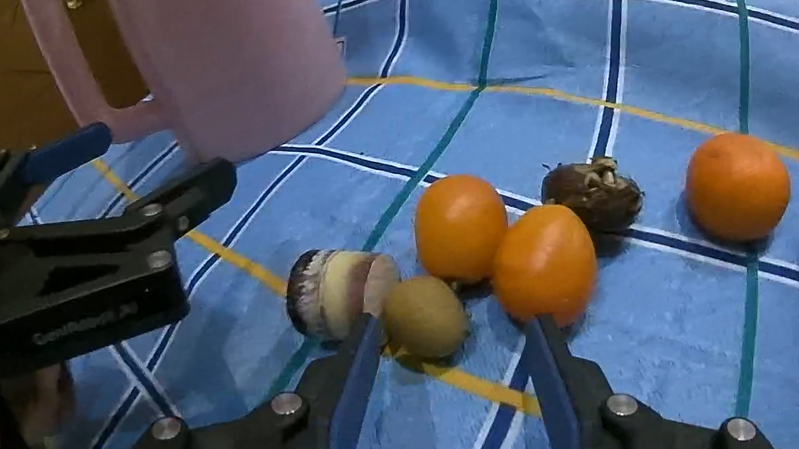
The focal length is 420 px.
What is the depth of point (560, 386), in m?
0.086
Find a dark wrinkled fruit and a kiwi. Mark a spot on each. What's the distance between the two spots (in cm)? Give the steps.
Dark wrinkled fruit: at (593, 187), depth ≈ 14.2 cm
Kiwi: at (426, 315), depth ≈ 12.7 cm
Gap in the image plane ≈ 7.2 cm
Depth gap = 14.2 - 12.7 = 1.5 cm
Straight-line distance = sqrt(gap in the image plane^2 + depth gap^2) = sqrt(7.2^2 + 1.5^2) = 7.4 cm
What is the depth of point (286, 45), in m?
0.226
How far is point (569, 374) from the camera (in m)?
0.089
